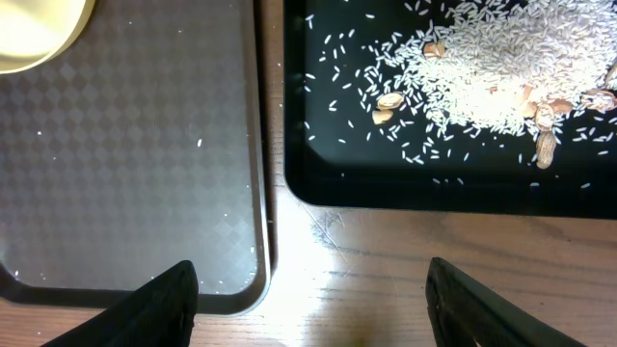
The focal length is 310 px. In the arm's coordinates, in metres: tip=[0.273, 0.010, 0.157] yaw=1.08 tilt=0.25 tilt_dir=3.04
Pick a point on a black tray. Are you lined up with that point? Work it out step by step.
Black tray: at (357, 173)
Where the gripper would land: (326, 174)
Gap right in the image ≈ 0.024 m
Gap up in the image ≈ 0.002 m
Image right, in the arm's axes = (cos(yaw), sin(yaw)) = (cos(1.08), sin(1.08)) = (0.471, 0.882)
Image up, in the arm's axes = (-sin(yaw), cos(yaw)) = (-0.882, 0.471)
Move = gap right * image right + gap up * image up = 0.024 * (0.471, 0.882) + 0.002 * (-0.882, 0.471) = (0.010, 0.022) m
New position = tip + move = (0.273, 0.010) + (0.010, 0.022) = (0.283, 0.032) m
Distance to move = sqrt(0.010^2 + 0.022^2) = 0.024 m
Lined up (within 0.02 m)? 0.024 >= 0.02, so no
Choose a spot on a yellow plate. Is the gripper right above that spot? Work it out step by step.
Yellow plate: at (41, 23)
Where the gripper would land: (326, 174)
Gap right in the image ≈ -0.233 m
Gap up in the image ≈ 0.122 m
Image right, in the arm's axes = (cos(yaw), sin(yaw)) = (cos(1.08), sin(1.08)) = (0.471, 0.882)
Image up, in the arm's axes = (-sin(yaw), cos(yaw)) = (-0.882, 0.471)
Move = gap right * image right + gap up * image up = -0.233 * (0.471, 0.882) + 0.122 * (-0.882, 0.471) = (-0.217, -0.148) m
New position = tip + move = (0.273, 0.010) + (-0.217, -0.148) = (0.056, -0.138) m
Distance to move = sqrt((-0.217)^2 + (-0.148)^2) = 0.263 m
Lined up (within 0.02 m)? 0.263 >= 0.02, so no
